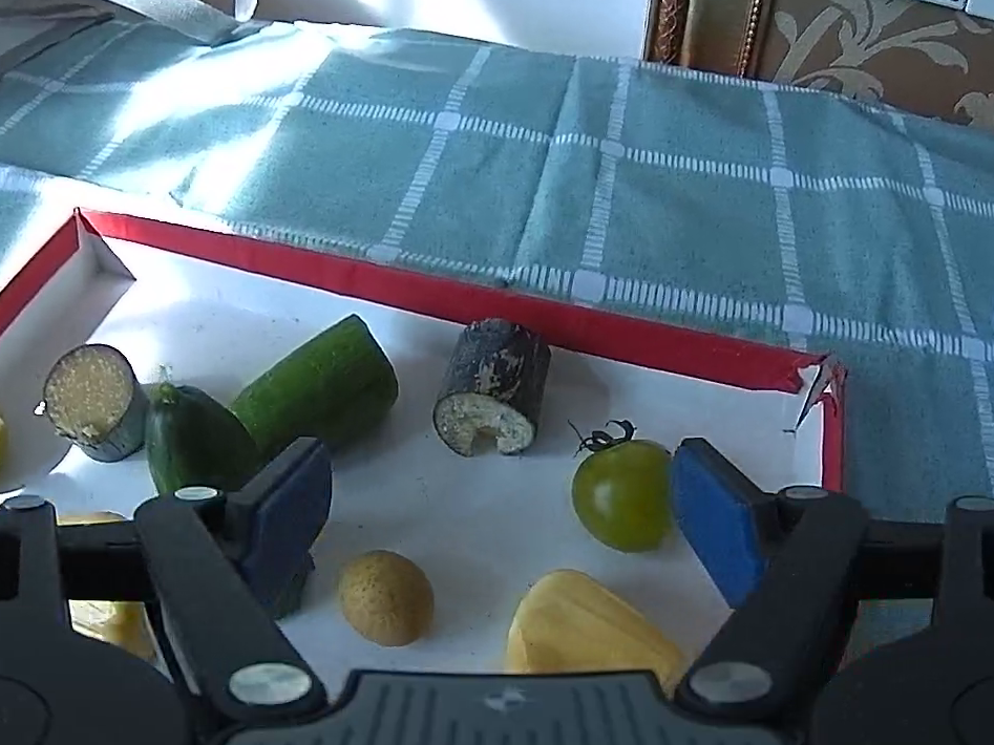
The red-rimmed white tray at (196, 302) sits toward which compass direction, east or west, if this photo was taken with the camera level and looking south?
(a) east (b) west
a
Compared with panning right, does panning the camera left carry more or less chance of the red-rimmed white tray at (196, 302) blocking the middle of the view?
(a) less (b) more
b
